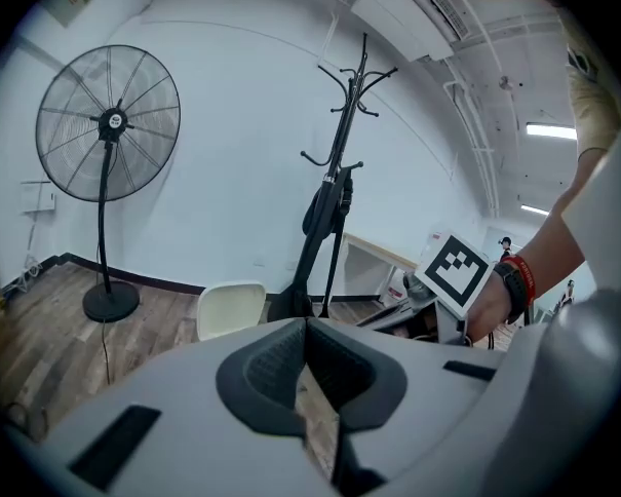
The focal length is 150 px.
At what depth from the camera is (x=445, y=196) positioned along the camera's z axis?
7.065 feet

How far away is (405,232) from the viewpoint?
74.27 inches

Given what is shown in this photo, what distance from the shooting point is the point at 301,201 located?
1.201 metres

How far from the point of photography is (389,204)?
161.0cm

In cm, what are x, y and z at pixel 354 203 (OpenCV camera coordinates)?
(42.0, -42.1, 141.5)

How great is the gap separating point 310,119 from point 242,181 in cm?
72.5

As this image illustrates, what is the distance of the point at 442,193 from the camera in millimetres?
2081

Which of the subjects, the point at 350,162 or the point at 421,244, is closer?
the point at 350,162

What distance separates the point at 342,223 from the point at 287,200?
63.4 cm

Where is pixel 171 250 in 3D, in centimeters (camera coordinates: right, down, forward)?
(-101.1, 2.3, 90.8)

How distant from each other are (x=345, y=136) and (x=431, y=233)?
98.12 inches

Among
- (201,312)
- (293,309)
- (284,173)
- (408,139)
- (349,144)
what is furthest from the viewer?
(408,139)

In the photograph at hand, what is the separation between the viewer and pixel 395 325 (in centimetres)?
15.9

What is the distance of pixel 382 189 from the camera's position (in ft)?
4.930

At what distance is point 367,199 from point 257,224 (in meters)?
1.079

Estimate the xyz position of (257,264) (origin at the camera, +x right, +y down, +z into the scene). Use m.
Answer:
(-0.431, 0.131, 1.217)

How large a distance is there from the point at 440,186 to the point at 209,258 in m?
3.213

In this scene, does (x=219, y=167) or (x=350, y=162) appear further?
(x=350, y=162)

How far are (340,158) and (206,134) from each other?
91.7 centimetres

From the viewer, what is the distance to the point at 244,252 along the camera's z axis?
1146mm

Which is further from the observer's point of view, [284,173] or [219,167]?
[284,173]

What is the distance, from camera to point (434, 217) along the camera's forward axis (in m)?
2.134

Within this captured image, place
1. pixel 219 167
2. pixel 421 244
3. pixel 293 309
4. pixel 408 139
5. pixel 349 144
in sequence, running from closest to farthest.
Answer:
pixel 293 309, pixel 219 167, pixel 349 144, pixel 408 139, pixel 421 244
